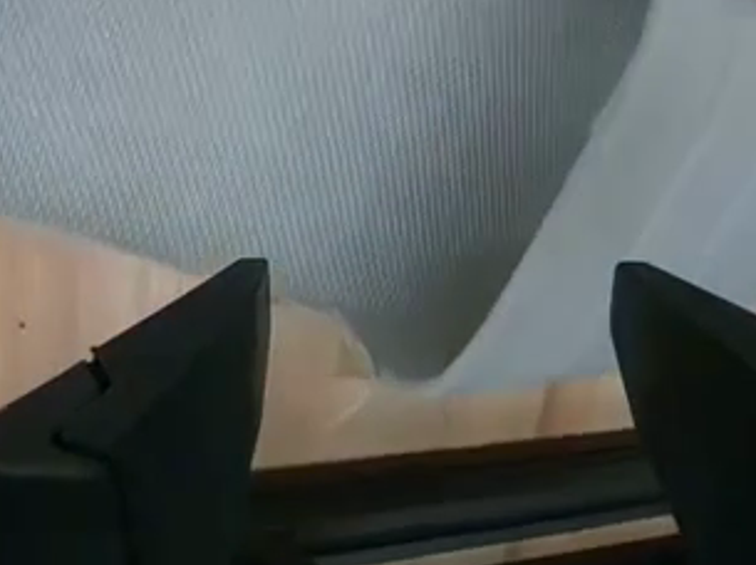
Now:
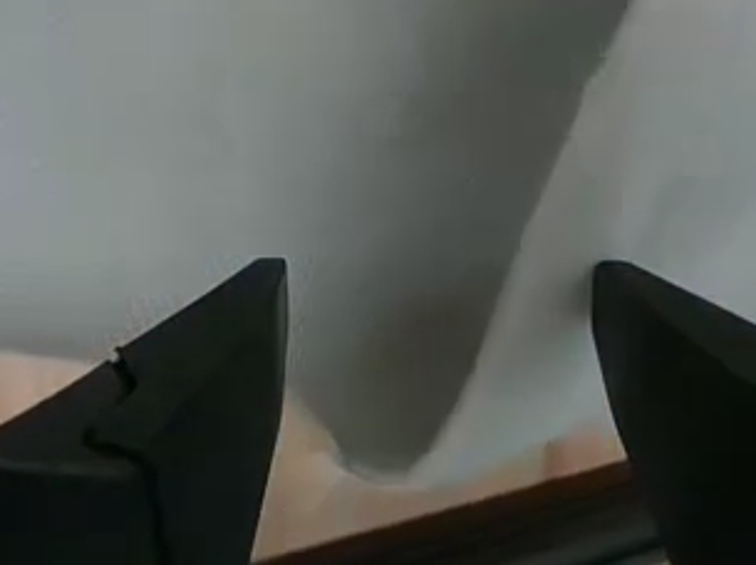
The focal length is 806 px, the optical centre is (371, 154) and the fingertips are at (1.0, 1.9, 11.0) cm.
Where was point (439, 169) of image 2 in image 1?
[480, 157]
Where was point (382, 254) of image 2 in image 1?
[426, 219]
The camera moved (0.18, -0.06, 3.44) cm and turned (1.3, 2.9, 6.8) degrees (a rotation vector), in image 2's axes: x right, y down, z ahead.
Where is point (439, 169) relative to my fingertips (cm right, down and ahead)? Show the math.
In image 1: (480, 157)
Lens distortion: small
With the camera's turn undone = (480, 157) rotated by (-1.3, -2.9, -6.8) degrees = (439, 165)
Parallax in y = 165 - 169 = -4 px, too small to triangulate
Depth by eye ≈ 14.7 cm
Right of the camera = (x - centre x) * depth / focal length = (439 - 371) * 14.7 / 806 = 1.2 cm
Down from the camera = (y - centre y) * depth / focal length = (169 - 154) * 14.7 / 806 = 0.3 cm
Offset = (right, down, depth) - fingertips = (1.2, 0.3, 14.7) - (1.0, 1.9, 11.0) = (0.2, -1.6, 3.7) cm
Between the fingers? no
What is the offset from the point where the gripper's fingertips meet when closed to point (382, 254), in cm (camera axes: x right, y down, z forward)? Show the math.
In image 1: (426, 219)
Lens distortion: small
With the camera's turn undone = (426, 219) rotated by (-1.3, -2.9, -6.8) degrees = (394, 233)
Parallax in y = 233 - 254 = -21 px
Pixels from centre = 233 - 154 = 79 px
Depth = (focal length * move down - pixels from centre * move ahead) / parallax = (806 * (-0.06) - 79 * 3.44) / (-21) = (-48.36 - 271.76) / (-21) = -320.12 / (-21) = 15.2 cm
Right of the camera = (x - centre x) * depth / focal length = (382 - 371) * 15.2 / 806 = 0.2 cm
Down from the camera = (y - centre y) * depth / focal length = (254 - 154) * 15.2 / 806 = 1.9 cm
Offset = (right, down, depth) - fingertips = (0.2, 1.9, 15.2) - (1.0, 1.9, 11.0) = (-0.8, 0.0, 4.2) cm
Between the fingers? no
